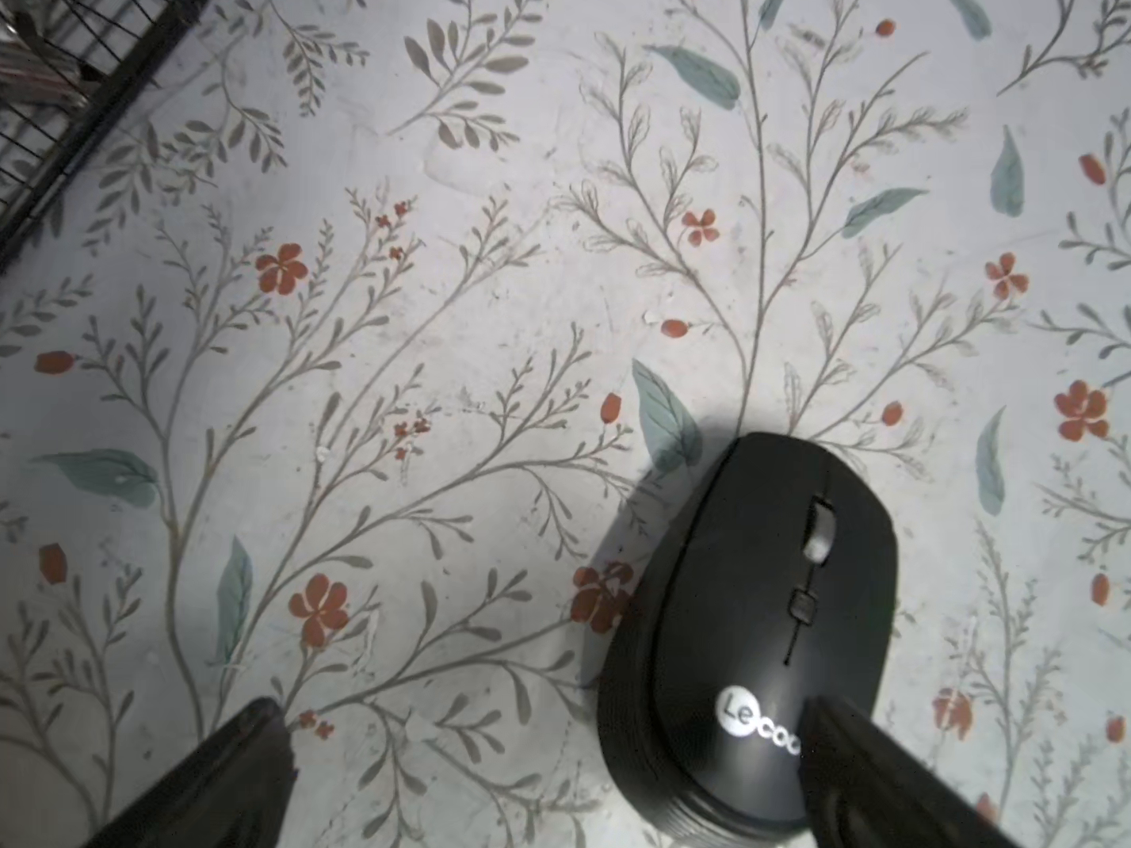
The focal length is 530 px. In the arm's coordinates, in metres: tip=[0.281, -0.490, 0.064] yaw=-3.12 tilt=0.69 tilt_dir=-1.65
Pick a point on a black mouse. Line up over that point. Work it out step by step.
Black mouse: pixel (759, 605)
Spot straight below the gripper: (523, 666)
Gap right in the picture ≈ 0.052 m
Gap up in the picture ≈ 0.017 m
Picture right, in the arm's axes = (cos(yaw), sin(yaw)) = (cos(-3.12), sin(-3.12)) = (-1.000, -0.022)
Picture up, in the arm's axes = (-sin(yaw), cos(yaw)) = (0.022, -1.000)
Move = gap right × picture right + gap up × picture up = 0.052 × (-1.000, -0.022) + 0.017 × (0.022, -1.000) = (-0.052, -0.018) m
New position = tip + move = (0.281, -0.490) + (-0.052, -0.018) = (0.229, -0.508) m
Distance to move = √((-0.052)² + (-0.018)²) = 0.055 m
Lined up to begin with (within 0.02 m)? 0.055 ≥ 0.02, so no
